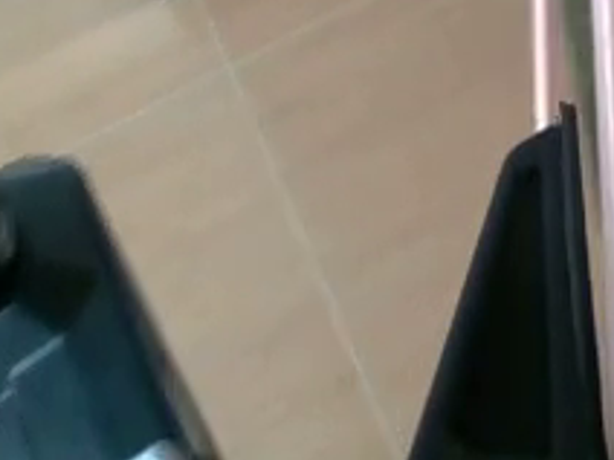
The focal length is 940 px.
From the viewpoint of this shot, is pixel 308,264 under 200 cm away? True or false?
true
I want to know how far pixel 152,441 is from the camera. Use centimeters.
46 cm
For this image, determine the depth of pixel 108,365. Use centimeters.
49 cm
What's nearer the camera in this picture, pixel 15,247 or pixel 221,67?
pixel 15,247
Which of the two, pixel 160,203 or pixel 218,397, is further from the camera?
pixel 160,203
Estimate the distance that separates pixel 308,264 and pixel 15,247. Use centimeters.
89 cm
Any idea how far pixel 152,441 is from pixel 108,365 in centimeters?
5 cm
